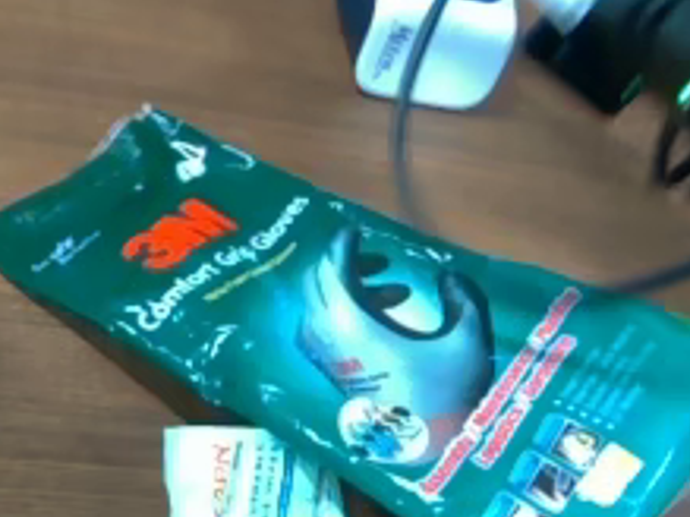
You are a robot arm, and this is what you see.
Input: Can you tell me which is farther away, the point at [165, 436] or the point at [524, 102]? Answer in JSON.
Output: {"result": "point at [524, 102]"}
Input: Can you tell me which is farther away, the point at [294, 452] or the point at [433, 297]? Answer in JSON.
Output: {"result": "point at [433, 297]"}
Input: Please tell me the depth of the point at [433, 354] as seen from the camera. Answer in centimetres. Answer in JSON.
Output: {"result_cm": 41.1}
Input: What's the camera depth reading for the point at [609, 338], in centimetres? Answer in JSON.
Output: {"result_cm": 41.0}
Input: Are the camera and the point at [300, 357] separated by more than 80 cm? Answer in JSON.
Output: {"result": false}
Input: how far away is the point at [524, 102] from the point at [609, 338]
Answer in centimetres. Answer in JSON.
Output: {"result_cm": 30.8}
